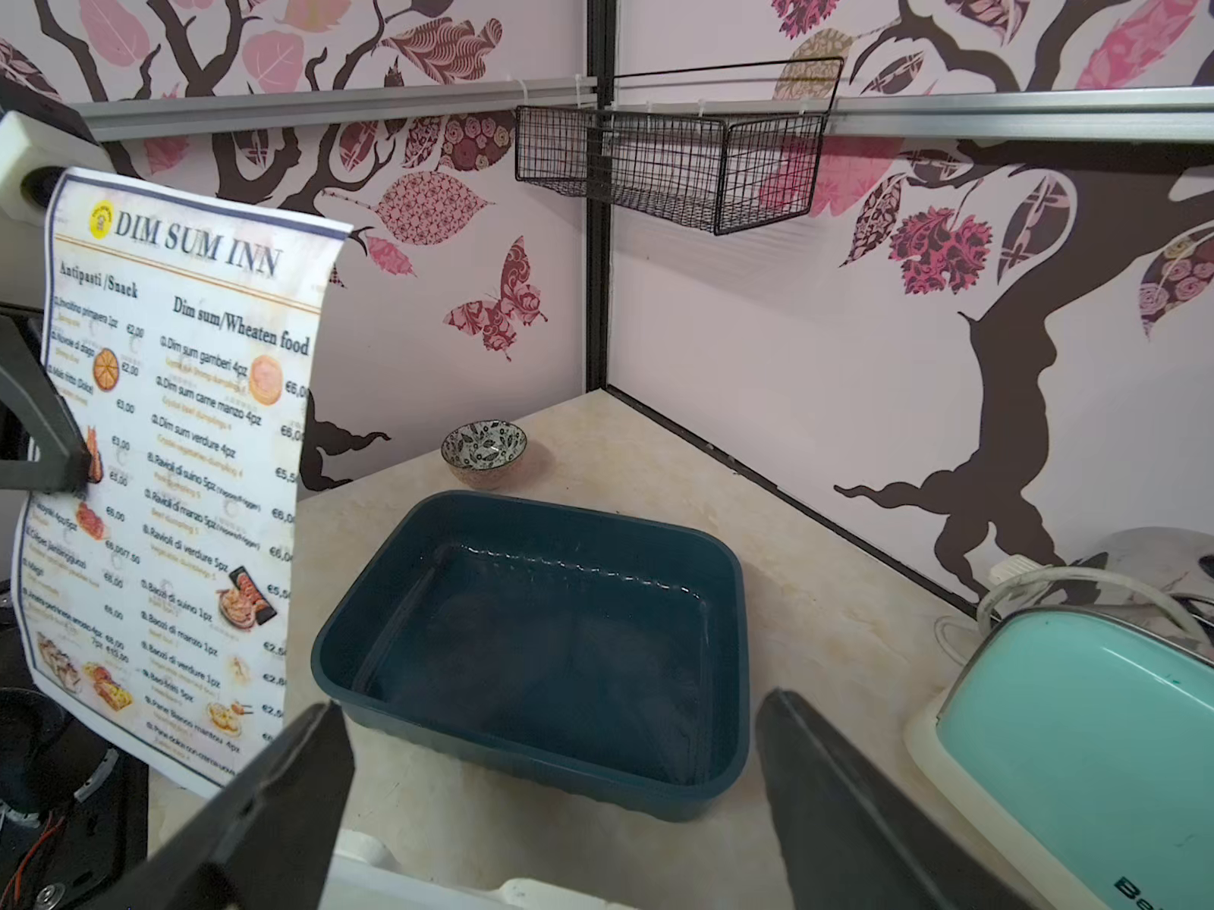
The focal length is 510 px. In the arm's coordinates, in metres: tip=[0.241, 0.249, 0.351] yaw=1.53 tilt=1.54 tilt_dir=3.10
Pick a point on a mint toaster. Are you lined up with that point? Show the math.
Mint toaster: pixel (1111, 737)
Spot straight below the gripper: below the image
Error right in the image ≈ 0.311 m
Error up in the image ≈ 0.121 m
Image right, in the arm's axes = (cos(yaw), sin(yaw)) = (cos(1.53), sin(1.53)) = (0.041, 0.999)
Image up, in the arm's axes = (-sin(yaw), cos(yaw)) = (-0.999, 0.041)
Move = error right × image right + error up × image up = 0.311 × (0.041, 0.999) + 0.121 × (-0.999, 0.041) = (-0.108, 0.316) m
New position = tip + move = (0.241, 0.249) + (-0.108, 0.316) = (0.133, 0.565) m
Length of the move = √((-0.108)² + 0.316²) = 0.334 m
Lined up (within 0.02 m)? 0.334 ≥ 0.02, so no
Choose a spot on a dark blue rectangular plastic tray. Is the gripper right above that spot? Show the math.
Dark blue rectangular plastic tray: pixel (534, 633)
Spot straight below the gripper: below the image
Error right in the image ≈ -0.026 m
Error up in the image ≈ 0.302 m
Image right, in the arm's axes = (cos(yaw), sin(yaw)) = (cos(1.53), sin(1.53)) = (0.041, 0.999)
Image up, in the arm's axes = (-sin(yaw), cos(yaw)) = (-0.999, 0.041)
Move = error right × image right + error up × image up = -0.026 × (0.041, 0.999) + 0.302 × (-0.999, 0.041) = (-0.303, -0.014) m
New position = tip + move = (0.241, 0.249) + (-0.303, -0.014) = (-0.062, 0.235) m
Length of the move = √((-0.303)² + (-0.014)²) = 0.303 m
Lined up (within 0.02 m)? 0.303 ≥ 0.02, so no
